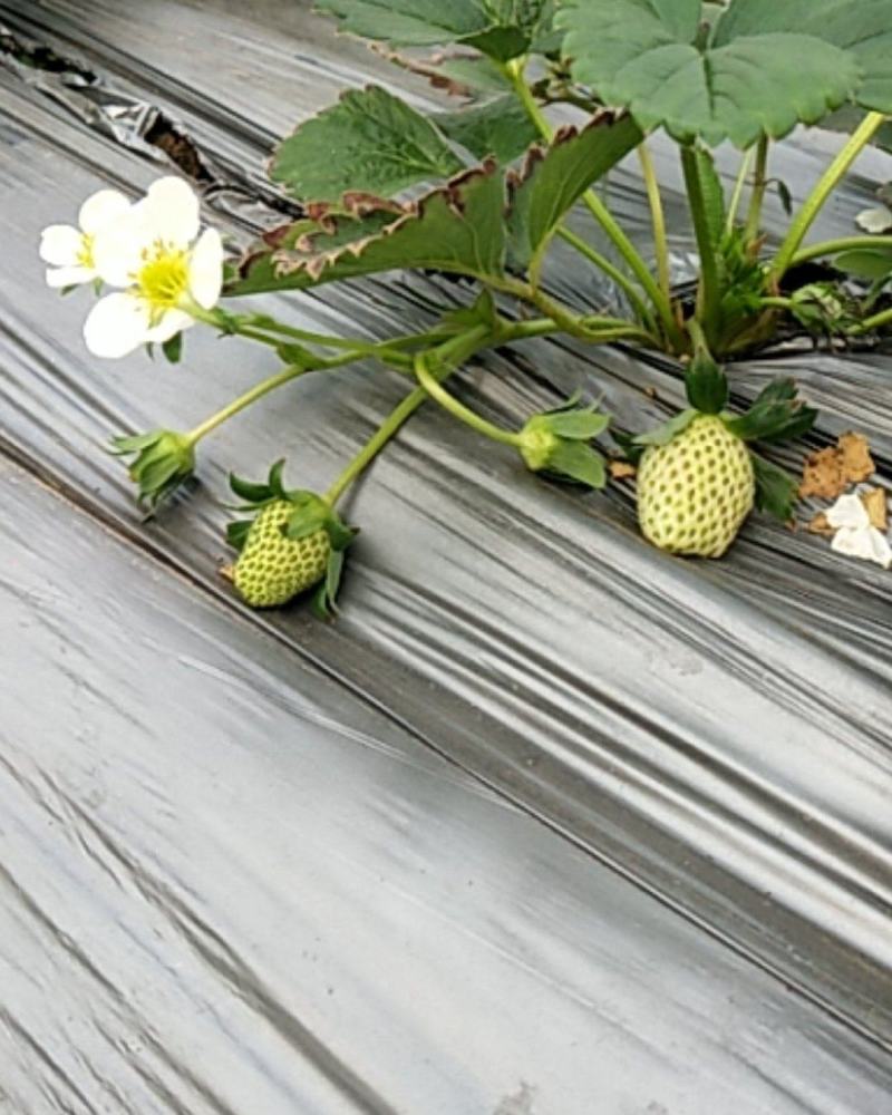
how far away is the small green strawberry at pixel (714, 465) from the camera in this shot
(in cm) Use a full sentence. In this image, the depth of the small green strawberry at pixel (714, 465) is roughly 38.8 cm.
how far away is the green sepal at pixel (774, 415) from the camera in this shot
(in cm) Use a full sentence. In this image, the depth of the green sepal at pixel (774, 415) is roughly 39.6 cm.
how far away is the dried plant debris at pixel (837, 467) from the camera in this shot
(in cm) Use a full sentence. In this image, the depth of the dried plant debris at pixel (837, 467) is roughly 40.9 cm.
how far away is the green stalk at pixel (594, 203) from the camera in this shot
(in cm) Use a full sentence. In this image, the depth of the green stalk at pixel (594, 203) is roughly 42.4 cm.
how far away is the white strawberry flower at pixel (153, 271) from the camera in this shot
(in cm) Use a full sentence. In this image, the depth of the white strawberry flower at pixel (153, 271) is roughly 37.6 cm.
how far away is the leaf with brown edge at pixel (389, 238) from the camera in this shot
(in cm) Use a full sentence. In this image, the depth of the leaf with brown edge at pixel (389, 238) is roughly 36.5 cm.
